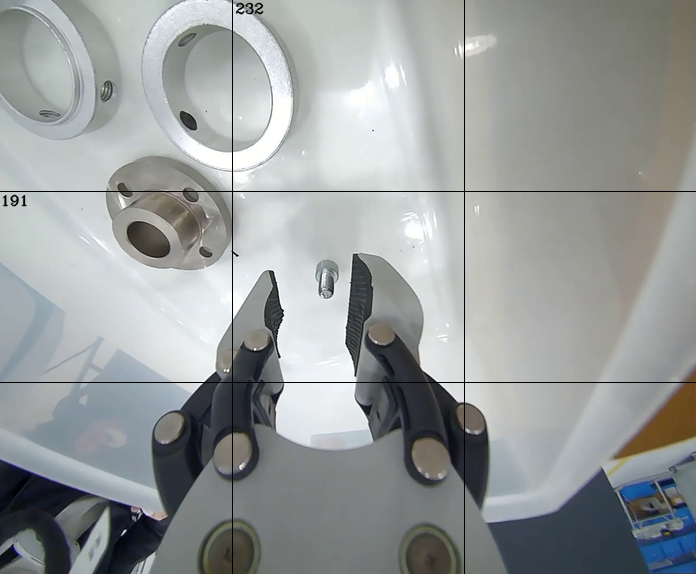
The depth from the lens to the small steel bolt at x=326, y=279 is 13.8 cm.
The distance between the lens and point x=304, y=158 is 10.8 cm.
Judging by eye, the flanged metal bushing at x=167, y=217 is 10.4 cm from the camera.
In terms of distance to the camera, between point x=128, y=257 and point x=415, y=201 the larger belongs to point x=128, y=257.
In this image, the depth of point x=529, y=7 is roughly 7.0 cm.
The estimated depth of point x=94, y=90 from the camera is 8.3 cm.
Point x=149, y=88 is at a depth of 8.5 cm.
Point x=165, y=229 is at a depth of 10.4 cm.
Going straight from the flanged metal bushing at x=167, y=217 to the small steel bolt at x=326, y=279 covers 7.5 cm.
